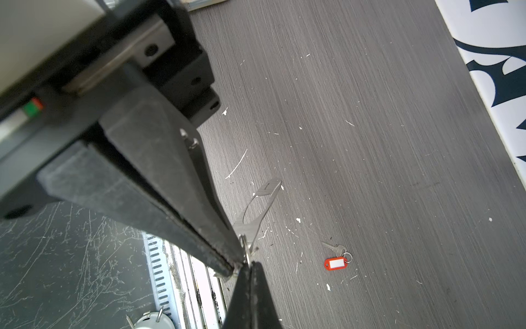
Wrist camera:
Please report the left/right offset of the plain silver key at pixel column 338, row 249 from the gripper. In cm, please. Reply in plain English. Compared with the fingertips, the plain silver key at pixel column 338, row 249 sits off to the side by 18.9 cm right.
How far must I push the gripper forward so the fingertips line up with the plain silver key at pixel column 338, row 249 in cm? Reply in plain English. The along-axis distance from the fingertips to the plain silver key at pixel column 338, row 249 works out to 20.8 cm.
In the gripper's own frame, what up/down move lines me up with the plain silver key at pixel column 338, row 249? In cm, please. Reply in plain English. For the arm to point straight at the plain silver key at pixel column 338, row 249, its up/down shift in the gripper frame is 23.3 cm down.
